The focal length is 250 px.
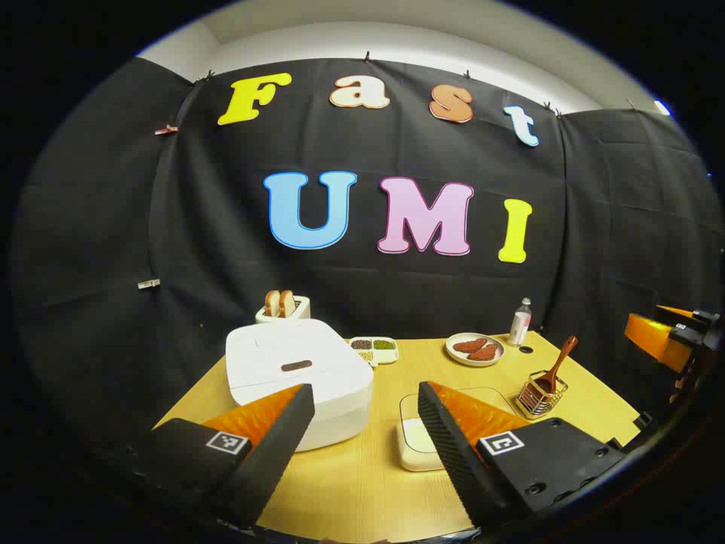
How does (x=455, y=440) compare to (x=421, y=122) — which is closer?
(x=455, y=440)

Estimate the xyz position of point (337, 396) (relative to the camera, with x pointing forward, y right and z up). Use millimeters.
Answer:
(299, -35, -199)

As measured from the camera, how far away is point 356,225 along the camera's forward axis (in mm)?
824

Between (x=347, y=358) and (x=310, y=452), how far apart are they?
0.23 metres

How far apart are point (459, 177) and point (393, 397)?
84.0 cm

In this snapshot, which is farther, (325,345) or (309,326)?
(309,326)

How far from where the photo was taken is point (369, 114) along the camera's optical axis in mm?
725

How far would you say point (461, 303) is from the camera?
0.89 m

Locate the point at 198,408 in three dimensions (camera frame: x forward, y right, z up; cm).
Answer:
(37.7, -38.1, -35.6)

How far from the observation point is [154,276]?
0.70 meters

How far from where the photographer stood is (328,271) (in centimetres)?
85.5

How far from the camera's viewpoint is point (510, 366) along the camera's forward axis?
596 mm

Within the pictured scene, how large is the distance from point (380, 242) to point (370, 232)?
0.178 feet

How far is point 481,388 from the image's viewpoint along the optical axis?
50.8 cm

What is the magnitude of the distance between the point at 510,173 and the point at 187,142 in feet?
4.44

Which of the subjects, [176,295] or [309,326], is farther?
[176,295]

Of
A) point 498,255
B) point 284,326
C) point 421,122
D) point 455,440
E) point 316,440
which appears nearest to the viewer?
point 455,440

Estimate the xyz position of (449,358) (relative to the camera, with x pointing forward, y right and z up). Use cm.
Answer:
(67.7, 27.3, -30.6)

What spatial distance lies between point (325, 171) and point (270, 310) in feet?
1.83

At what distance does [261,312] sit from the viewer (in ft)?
2.18

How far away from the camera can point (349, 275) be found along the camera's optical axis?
2.819 feet

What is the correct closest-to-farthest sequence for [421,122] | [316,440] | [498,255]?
[316,440] → [421,122] → [498,255]

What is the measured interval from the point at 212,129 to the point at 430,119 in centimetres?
88.3
